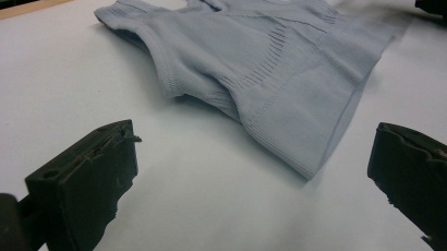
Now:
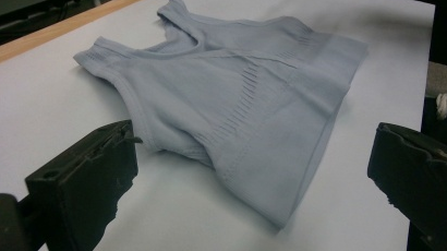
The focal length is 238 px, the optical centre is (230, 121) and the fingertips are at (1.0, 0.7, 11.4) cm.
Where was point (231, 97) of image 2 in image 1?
[258, 52]
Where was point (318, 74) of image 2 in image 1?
[349, 41]
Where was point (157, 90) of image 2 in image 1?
[181, 37]
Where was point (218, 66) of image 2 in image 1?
[245, 24]
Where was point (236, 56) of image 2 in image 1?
[263, 16]
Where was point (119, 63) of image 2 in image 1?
[142, 16]
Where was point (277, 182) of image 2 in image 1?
[304, 135]
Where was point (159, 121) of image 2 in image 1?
[183, 64]
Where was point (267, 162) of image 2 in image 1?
[294, 114]
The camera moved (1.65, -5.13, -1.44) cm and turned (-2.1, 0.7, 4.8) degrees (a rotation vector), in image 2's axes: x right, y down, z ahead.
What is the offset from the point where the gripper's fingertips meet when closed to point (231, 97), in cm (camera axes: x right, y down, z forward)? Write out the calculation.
Same point in image 1: (258, 52)
Lens distortion: small
Without the rotation = (258, 52) rotated by (2.1, -0.7, -4.8) degrees = (249, 41)
Disparity in y = 41 - 97 = -56 px
Pixels from centre = 41 - 121 = -80 px
Depth = (focal length · move down - pixels from centre · move ahead) / disparity = (238 · (-5.13) - (-80) · (-1.44)) / (-56) = (-1220.94 - 115.2) / (-56) = -1336.14 / (-56) = 23.9 cm
Right of the camera = (x - centre x) · depth / focal length = (231 - 230) · 23.9 / 238 = 0.1 cm
Down from the camera = (y - centre y) · depth / focal length = (97 - 121) · 23.9 / 238 = -2.4 cm
From the fingertips = (right, down, depth) - fingertips = (0.1, -2.4, 23.9) - (1.0, 0.7, 11.4) = (-0.9, -3.1, 12.5) cm
Is that point where the fingertips would close? no
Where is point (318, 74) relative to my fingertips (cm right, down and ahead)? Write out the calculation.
Same point in image 1: (349, 41)
Lens distortion: small
Without the rotation = (349, 41) rotated by (2.1, -0.7, -4.8) degrees = (339, 22)
Disparity in y = 22 - 74 = -52 px
Pixels from centre = 22 - 121 = -99 px
Depth = (focal length · move down - pixels from centre · move ahead) / disparity = (238 · (-5.13) - (-99) · (-1.44)) / (-52) = (-1220.94 - 142.56) / (-52) = -1363.5 / (-52) = 26.2 cm
Right of the camera = (x - centre x) · depth / focal length = (318 - 230) · 26.2 / 238 = 9.7 cm
Down from the camera = (y - centre y) · depth / focal length = (74 - 121) · 26.2 / 238 = -5.2 cm
From the fingertips = (right, down, depth) - fingertips = (9.7, -5.2, 26.2) - (1.0, 0.7, 11.4) = (8.7, -5.9, 14.8) cm
Is that point where the fingertips would close? no
